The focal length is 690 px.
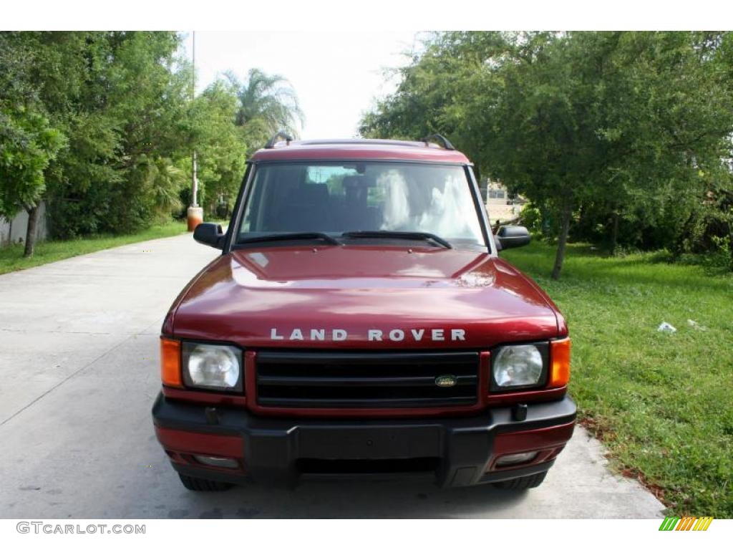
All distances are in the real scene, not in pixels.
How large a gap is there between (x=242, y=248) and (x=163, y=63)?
51.7ft

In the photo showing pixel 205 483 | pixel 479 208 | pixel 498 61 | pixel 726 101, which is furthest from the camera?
pixel 498 61

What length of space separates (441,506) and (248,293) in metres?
1.47

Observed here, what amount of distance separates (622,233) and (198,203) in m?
22.1

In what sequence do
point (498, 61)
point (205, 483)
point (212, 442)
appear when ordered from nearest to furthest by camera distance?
point (212, 442)
point (205, 483)
point (498, 61)

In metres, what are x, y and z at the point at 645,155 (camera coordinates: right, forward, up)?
(4.48, 11.05, 1.92)

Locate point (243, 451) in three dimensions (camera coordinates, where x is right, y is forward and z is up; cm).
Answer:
(-50, 280, -72)

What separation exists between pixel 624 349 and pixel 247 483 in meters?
4.90

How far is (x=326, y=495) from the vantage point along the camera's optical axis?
11.8ft

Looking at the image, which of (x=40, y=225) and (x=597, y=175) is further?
(x=40, y=225)

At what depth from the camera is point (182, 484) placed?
3.70 metres

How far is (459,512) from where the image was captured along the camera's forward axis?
343 centimetres

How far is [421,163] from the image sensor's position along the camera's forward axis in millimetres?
4438

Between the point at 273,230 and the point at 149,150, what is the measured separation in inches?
631

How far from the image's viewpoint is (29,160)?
10070 mm

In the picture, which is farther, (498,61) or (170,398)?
(498,61)

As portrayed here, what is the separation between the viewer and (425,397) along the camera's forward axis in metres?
2.91

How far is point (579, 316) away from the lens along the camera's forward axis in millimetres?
8656

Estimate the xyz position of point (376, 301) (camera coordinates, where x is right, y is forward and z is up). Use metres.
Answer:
(0.04, 2.96, -0.12)

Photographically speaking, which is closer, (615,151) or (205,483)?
(205,483)

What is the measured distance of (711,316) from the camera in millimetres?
8688

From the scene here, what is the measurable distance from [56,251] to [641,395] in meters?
14.4

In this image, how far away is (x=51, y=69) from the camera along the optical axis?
1260cm
